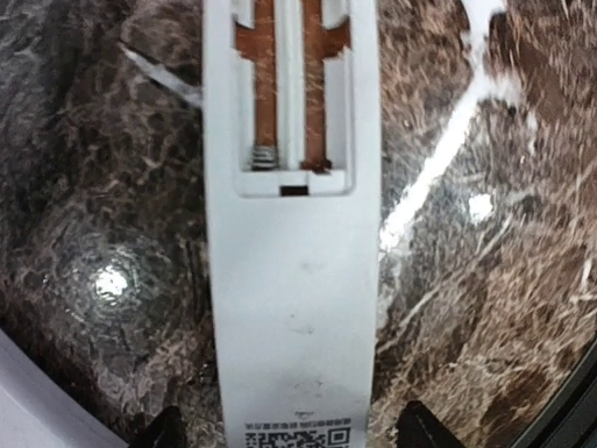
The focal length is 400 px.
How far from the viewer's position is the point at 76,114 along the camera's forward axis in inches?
3.52

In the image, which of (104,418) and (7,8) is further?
(104,418)

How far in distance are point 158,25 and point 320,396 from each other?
0.321ft

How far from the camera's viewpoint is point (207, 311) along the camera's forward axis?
101 mm

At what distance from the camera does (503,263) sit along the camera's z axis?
0.108 m

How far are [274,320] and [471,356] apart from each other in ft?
0.229

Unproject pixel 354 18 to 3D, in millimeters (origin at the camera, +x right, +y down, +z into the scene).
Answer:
(12, -42, 73)

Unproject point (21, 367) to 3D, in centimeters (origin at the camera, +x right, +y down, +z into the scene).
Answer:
(-7.8, 4.1, 8.9)

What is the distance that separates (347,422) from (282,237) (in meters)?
0.048

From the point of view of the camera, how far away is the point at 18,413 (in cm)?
8.3

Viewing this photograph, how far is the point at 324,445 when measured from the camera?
0.088m

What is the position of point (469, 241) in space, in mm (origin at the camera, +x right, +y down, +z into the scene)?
(48, 5, 105)

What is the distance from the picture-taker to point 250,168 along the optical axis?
0.081 m

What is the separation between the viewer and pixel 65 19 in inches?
3.33

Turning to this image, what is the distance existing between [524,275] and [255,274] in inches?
3.30

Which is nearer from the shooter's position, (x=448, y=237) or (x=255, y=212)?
(x=255, y=212)

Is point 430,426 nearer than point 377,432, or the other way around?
point 430,426

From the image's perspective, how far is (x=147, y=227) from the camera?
0.315ft

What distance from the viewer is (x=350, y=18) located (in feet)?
0.241

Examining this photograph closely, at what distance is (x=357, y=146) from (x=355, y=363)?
0.047m

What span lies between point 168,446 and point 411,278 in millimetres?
75
